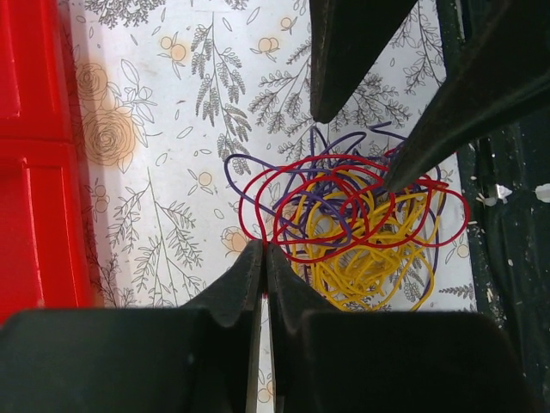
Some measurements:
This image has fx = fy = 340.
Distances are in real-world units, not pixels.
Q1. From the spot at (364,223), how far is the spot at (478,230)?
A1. 9 cm

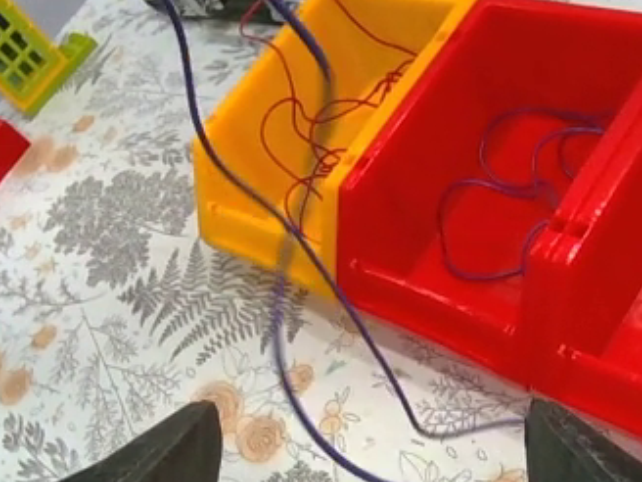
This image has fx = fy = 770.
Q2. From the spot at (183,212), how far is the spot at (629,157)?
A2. 33 cm

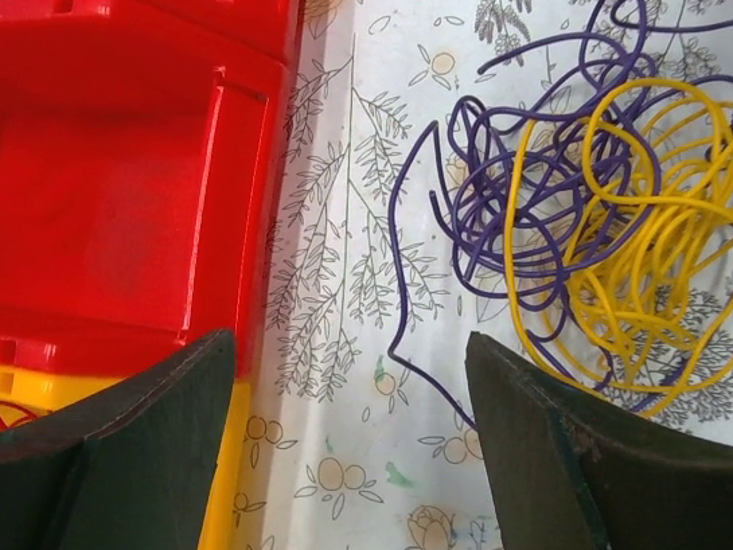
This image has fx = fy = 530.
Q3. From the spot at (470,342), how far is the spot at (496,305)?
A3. 6 cm

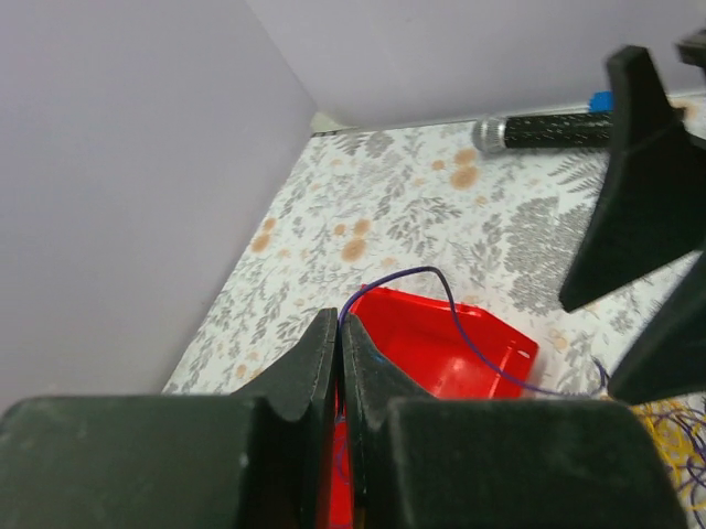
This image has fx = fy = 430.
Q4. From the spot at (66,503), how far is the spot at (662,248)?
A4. 25 cm

